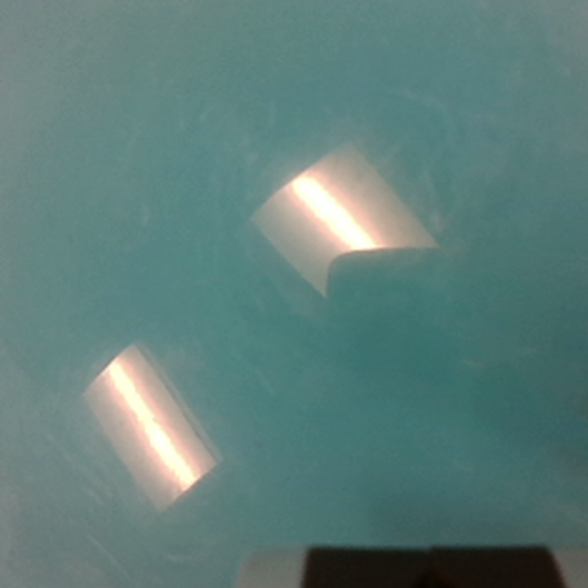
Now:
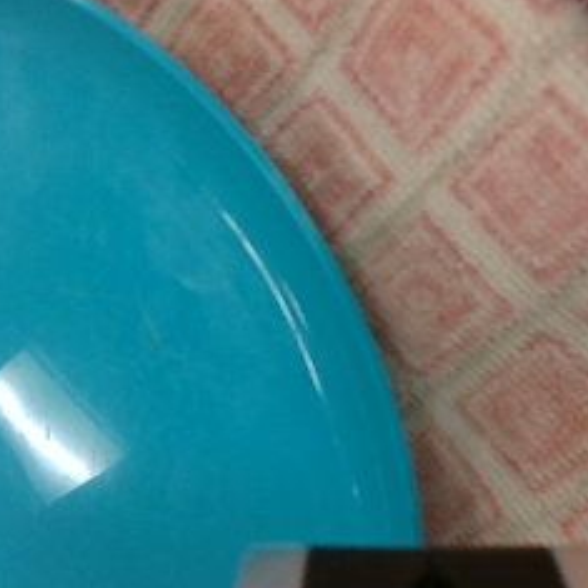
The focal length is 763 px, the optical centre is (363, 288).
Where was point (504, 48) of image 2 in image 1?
out of view
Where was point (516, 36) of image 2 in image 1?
out of view
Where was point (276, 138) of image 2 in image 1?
out of view
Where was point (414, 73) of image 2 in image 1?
out of view
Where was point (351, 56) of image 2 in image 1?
out of view
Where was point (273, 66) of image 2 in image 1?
out of view
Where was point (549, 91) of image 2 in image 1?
out of view
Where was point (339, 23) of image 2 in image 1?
out of view
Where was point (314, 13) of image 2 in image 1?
out of view
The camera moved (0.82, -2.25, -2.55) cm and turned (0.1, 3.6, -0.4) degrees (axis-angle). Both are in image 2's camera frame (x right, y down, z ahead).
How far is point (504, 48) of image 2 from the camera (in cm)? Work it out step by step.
In image 1: out of view, so can't triangulate
Depth ≈ 9.7 cm
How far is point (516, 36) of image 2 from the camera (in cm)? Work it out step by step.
In image 1: out of view, so can't triangulate
Depth ≈ 9.6 cm
